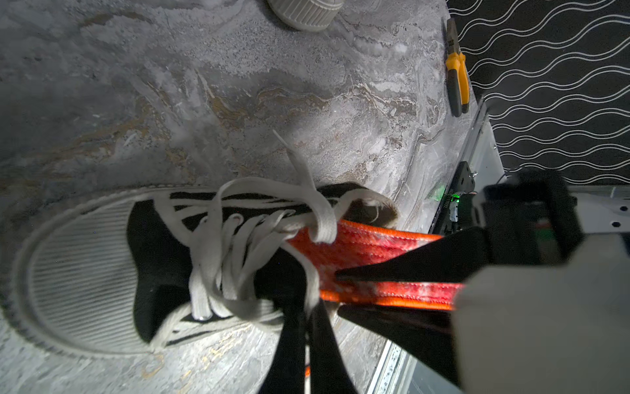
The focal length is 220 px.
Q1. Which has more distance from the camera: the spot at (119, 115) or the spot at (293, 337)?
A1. the spot at (119, 115)

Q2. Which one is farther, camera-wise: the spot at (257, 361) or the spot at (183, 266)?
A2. the spot at (257, 361)

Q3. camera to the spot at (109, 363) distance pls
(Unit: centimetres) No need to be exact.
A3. ~14 centimeters

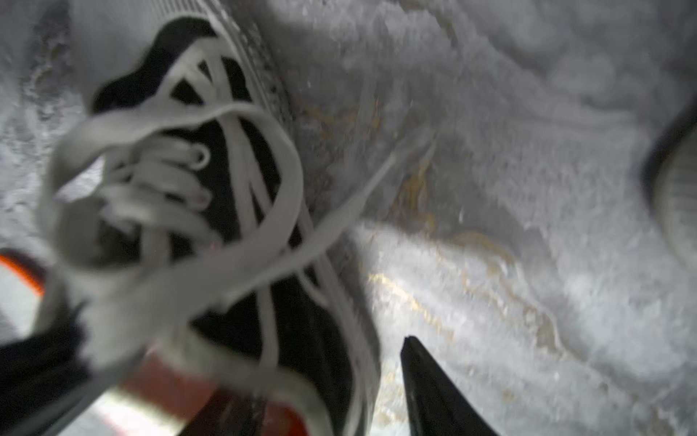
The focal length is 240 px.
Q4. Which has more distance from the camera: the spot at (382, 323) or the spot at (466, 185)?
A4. the spot at (382, 323)

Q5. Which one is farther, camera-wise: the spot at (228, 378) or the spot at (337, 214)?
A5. the spot at (337, 214)

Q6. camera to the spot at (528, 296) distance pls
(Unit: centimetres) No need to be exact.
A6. ~13 centimeters

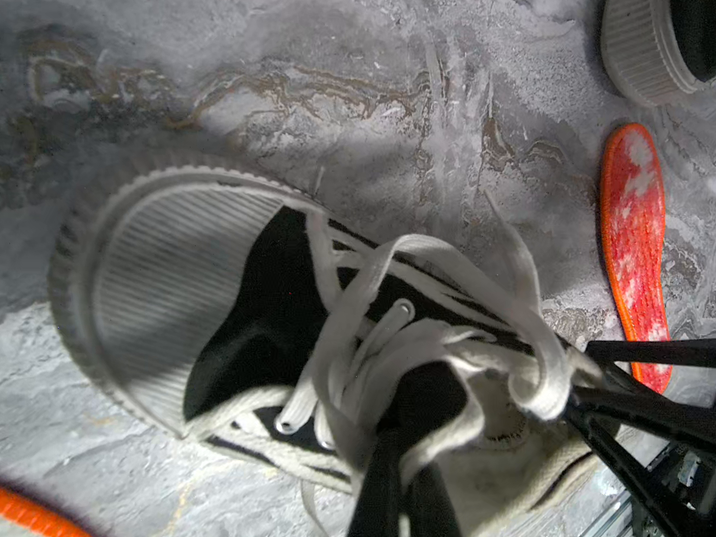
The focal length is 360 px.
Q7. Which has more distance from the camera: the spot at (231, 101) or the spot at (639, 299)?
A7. the spot at (639, 299)

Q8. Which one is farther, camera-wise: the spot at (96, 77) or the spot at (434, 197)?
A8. the spot at (434, 197)

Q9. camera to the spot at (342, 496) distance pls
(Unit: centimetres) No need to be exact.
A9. ~20 centimeters

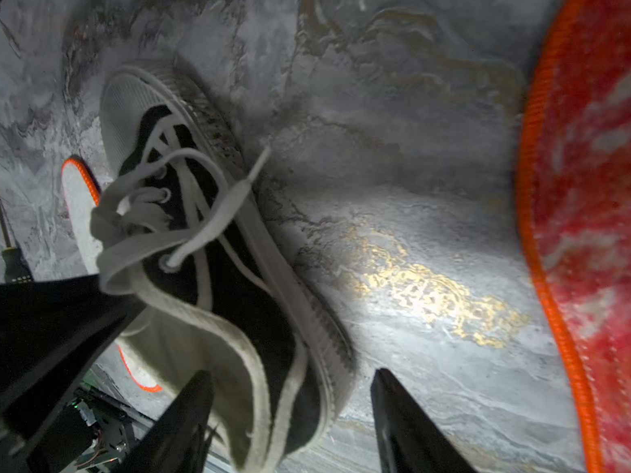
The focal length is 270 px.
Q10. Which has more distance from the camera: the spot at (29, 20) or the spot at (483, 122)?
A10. the spot at (29, 20)

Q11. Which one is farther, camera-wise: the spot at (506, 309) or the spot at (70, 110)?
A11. the spot at (70, 110)

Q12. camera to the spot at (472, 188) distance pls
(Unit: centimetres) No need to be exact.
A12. ~13 centimeters

